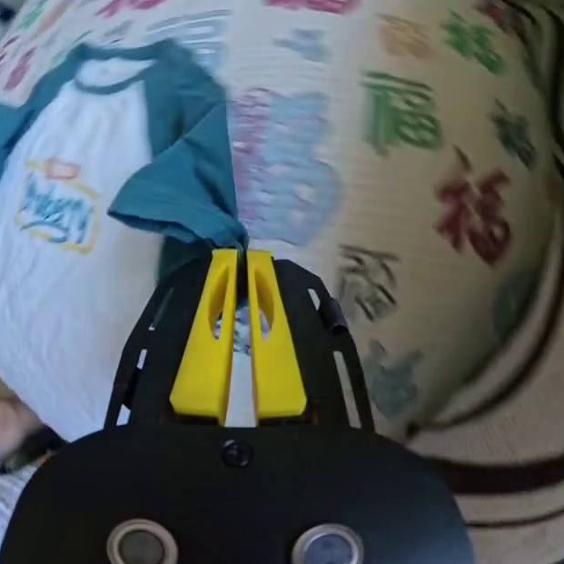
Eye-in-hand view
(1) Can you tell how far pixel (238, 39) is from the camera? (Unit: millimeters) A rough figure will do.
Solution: 212 millimeters
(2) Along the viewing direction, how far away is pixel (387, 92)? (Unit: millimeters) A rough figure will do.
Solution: 215 millimeters
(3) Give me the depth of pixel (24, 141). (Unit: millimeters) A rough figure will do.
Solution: 237 millimeters
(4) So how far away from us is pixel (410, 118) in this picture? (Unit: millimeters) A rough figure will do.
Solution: 218 millimeters
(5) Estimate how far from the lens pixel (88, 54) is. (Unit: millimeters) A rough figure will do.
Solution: 213 millimeters
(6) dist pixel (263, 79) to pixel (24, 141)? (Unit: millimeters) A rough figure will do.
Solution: 409 millimeters
